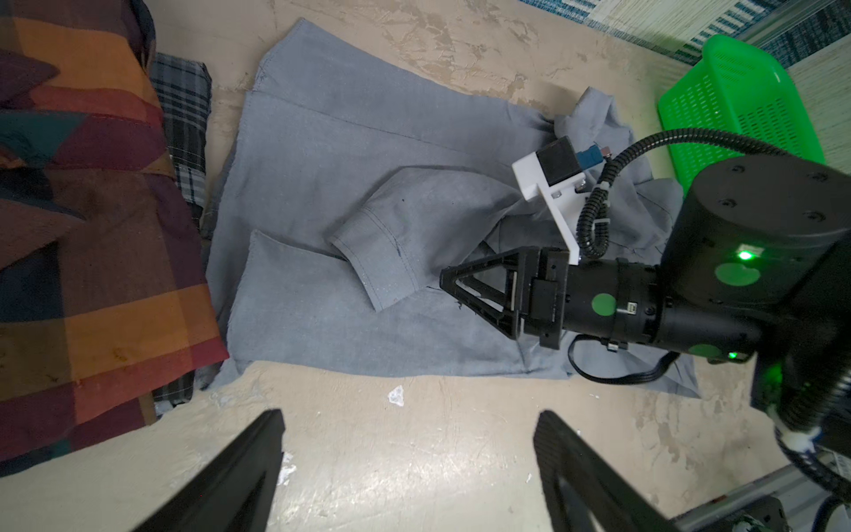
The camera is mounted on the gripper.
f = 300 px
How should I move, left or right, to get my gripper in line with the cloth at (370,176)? left
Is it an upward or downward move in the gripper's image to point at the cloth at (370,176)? up
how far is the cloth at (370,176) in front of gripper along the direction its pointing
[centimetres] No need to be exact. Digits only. 26
